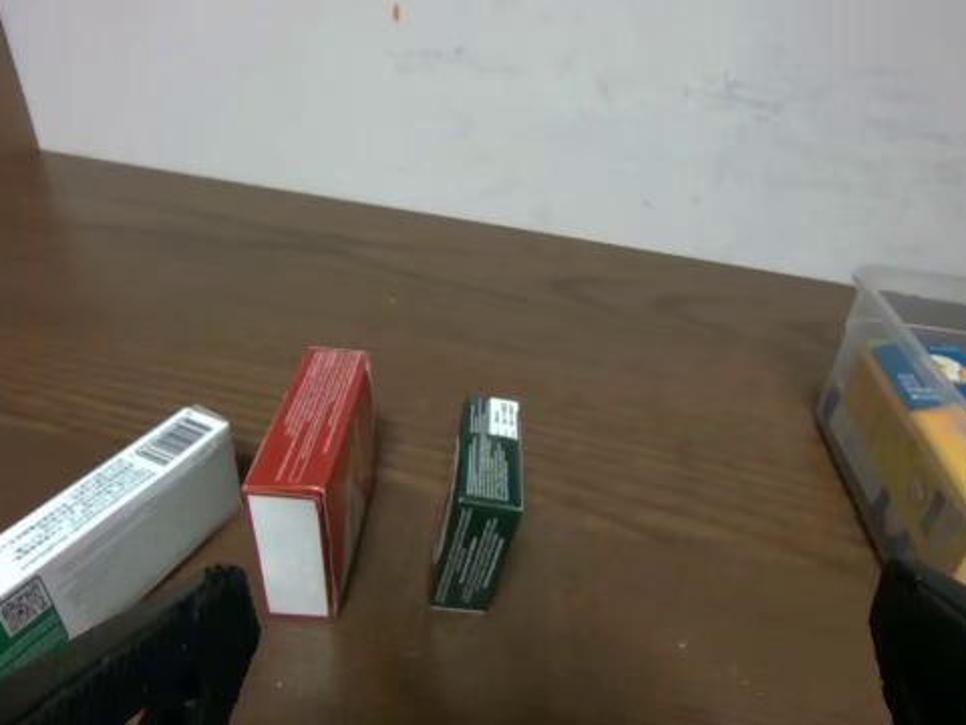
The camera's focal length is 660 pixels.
**Question:** With pixel x increasing to the right, is the image centre's x minus the red box near (308, 486)'s x-coordinate positive or negative?
(1) positive (2) negative
**Answer:** (1)

**Question:** Splitting the image down the middle, would the right piece hold less or more of the white box near (75, 562) than the left piece?
(1) more (2) less
**Answer:** (2)

**Question:** To slide the white box near (75, 562) to the nearest side edge of the photo, which way should it move, left or right?
(1) right (2) left
**Answer:** (2)

